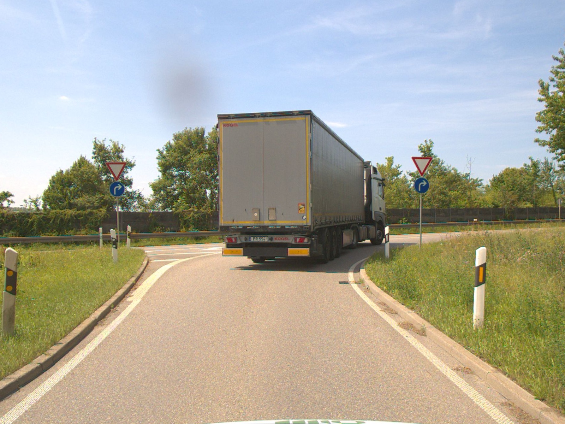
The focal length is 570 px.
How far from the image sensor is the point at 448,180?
54.6m

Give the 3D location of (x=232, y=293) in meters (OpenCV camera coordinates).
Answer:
(-0.94, 1.46, 10.69)

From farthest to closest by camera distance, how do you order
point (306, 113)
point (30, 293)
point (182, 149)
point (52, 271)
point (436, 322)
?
point (182, 149)
point (306, 113)
point (52, 271)
point (30, 293)
point (436, 322)

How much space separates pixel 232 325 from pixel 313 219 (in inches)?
277

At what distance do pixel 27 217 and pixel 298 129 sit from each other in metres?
23.5

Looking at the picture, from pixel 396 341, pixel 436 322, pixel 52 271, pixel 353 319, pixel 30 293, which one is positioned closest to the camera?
pixel 396 341

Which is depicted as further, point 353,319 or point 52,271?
point 52,271

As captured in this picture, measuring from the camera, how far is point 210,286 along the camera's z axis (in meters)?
11.6

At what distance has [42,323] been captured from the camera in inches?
278

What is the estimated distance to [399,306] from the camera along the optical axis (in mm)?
8770

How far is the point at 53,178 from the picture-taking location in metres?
53.2

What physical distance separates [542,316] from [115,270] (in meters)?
9.02

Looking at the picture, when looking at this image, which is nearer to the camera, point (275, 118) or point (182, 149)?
point (275, 118)

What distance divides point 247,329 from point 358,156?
1871 cm

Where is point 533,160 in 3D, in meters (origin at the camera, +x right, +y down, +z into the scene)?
(32.41, -6.32, 73.12)

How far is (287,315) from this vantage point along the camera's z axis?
27.8ft

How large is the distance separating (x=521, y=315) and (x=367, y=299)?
3.27 m

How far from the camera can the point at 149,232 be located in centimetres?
3633

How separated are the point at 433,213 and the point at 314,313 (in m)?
44.3

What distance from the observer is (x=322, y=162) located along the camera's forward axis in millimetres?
15923

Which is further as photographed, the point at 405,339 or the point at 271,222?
the point at 271,222

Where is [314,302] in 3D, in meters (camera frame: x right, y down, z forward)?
(0.54, 1.45, 9.56)

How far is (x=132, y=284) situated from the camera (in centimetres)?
1135
